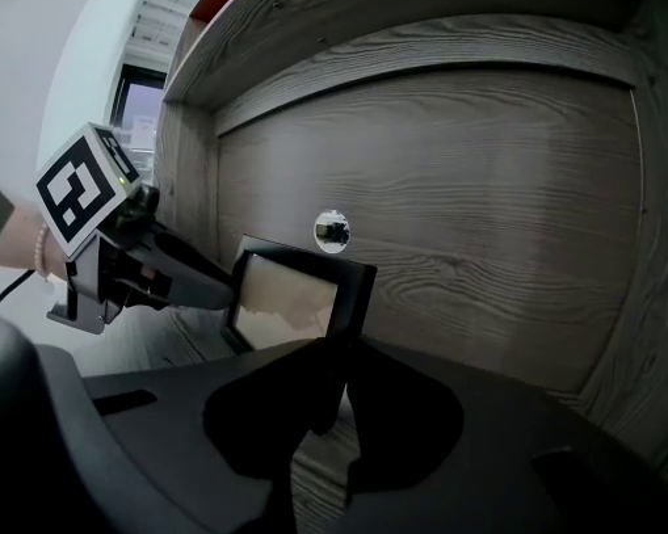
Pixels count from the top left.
Operator: Figure out whether pixel (357, 125) or pixel (475, 222) is nearer the camera.
Robot: pixel (475, 222)
Operator: How long would a straight line from pixel (332, 183) to pixel (475, 222) be (cm)? No need to be exact.
Robot: 15
Operator: Could you check which is nearer to the camera, pixel (214, 198) or pixel (332, 183)?
Robot: pixel (332, 183)
Operator: Calculate the distance from pixel (257, 186) to pixel (357, 125). In cm, please. No need to be exact.
Robot: 19
Operator: Find the real distance, not the image one, between pixel (268, 109) and pixel (414, 316). In cm, please. No need to be exact.
Robot: 33
Operator: For this image, determine the depth of pixel (268, 109). In cm, please. No need to be exact.
Robot: 23
Operator: What distance separates pixel (414, 316) from the camera (cm)? No need to be exact.
Robot: 19
Operator: Camera-to-pixel (257, 186) range (cm)? No need to be exact.
Robot: 29
